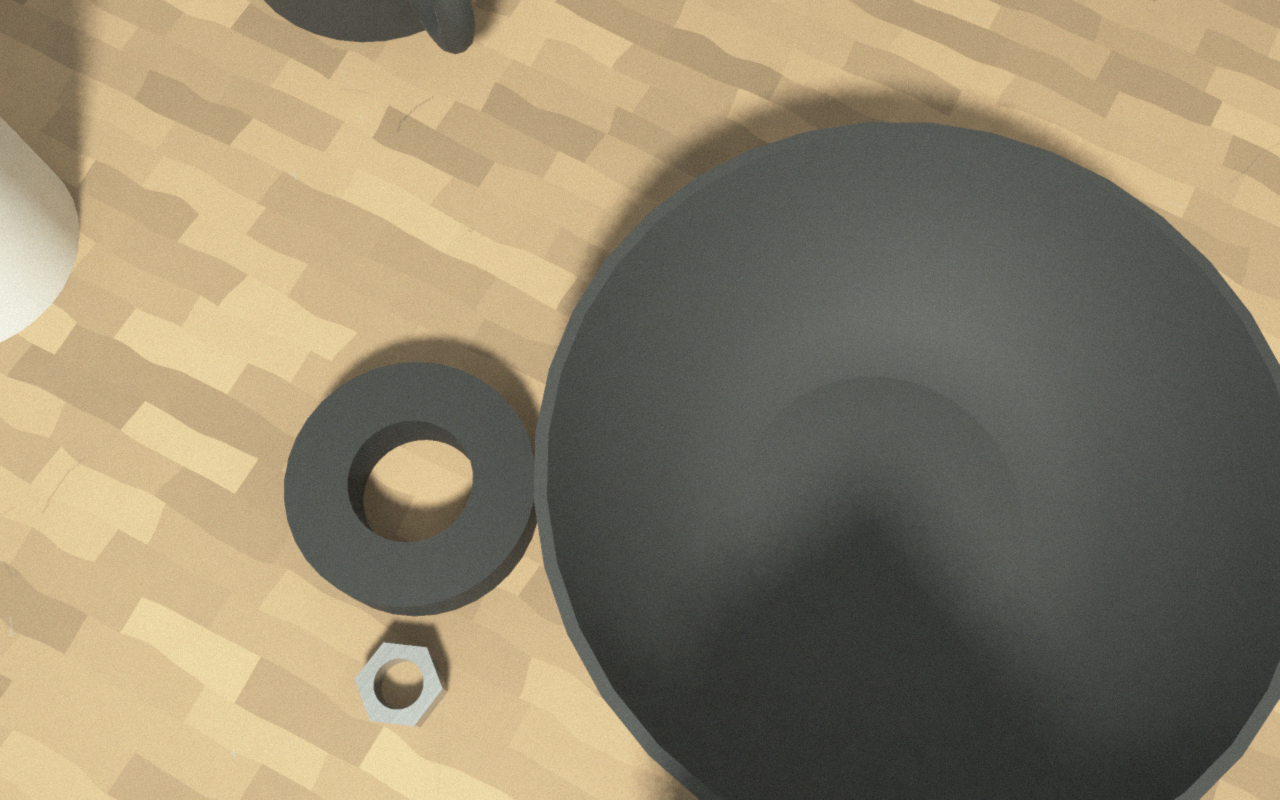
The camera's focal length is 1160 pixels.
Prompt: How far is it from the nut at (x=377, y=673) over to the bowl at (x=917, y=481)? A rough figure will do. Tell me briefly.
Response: My estimate is 15 cm.

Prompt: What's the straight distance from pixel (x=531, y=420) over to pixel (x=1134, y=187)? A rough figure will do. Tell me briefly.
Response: approx 19 cm

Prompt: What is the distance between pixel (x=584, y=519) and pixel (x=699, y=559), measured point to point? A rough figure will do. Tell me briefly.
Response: Straight line: 4 cm.

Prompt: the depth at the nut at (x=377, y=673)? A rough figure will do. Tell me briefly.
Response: 29 cm.

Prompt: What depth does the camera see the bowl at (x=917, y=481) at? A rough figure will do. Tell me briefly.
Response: Close to 31 cm.

